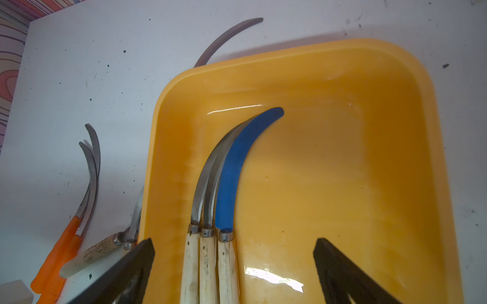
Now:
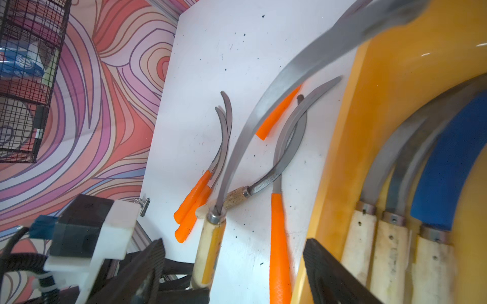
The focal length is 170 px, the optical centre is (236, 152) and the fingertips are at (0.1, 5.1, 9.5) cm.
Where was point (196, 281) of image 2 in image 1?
out of view
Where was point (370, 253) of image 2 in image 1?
[197, 264]
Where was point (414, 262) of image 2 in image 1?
[218, 260]
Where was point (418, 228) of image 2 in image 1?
[218, 234]
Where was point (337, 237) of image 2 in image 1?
[178, 259]
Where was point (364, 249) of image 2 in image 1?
[192, 262]
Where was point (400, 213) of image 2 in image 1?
[210, 226]
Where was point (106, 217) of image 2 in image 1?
out of view
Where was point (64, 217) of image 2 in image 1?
out of view
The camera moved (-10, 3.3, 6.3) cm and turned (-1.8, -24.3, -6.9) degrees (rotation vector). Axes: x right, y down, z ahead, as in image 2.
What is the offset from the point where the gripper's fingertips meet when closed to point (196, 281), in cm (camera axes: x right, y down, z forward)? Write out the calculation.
In image 1: out of view, so can't triangulate
Depth by eye ≈ 17.4 cm
Right of the camera ≈ -4.0 cm
Down from the camera ≈ 12.3 cm
Offset = (right, down, depth) − fingertips = (-4.0, 12.3, 17.4) − (0.1, 5.1, 9.5) = (-4.1, 7.2, 7.9) cm
Is that point where the fingertips would close? no
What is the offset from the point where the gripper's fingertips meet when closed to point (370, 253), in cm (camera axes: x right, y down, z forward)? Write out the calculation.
In image 1: (197, 264)
Lens distortion: small
With the camera's turn undone = (197, 264) rotated by (1.8, 24.3, 6.9) degrees = (258, 253)
Disparity in x = 258 − 370 = -112 px
Pixels from centre = 258 − 236 = 22 px
Depth = (focal length × move right − pixels from centre × move ahead) ÷ disparity = (170 × (-10) − 22 × 6.3) ÷ (-112) = (-1700 − 138.6) ÷ (-112) = -1838.6 ÷ (-112) = 16.4 cm
Right of the camera ≈ 13.0 cm
Down from the camera ≈ 9.2 cm
Offset = (right, down, depth) − fingertips = (13.0, 9.2, 16.4) − (0.1, 5.1, 9.5) = (12.9, 4.1, 6.9) cm
Is that point where the fingertips would close? no
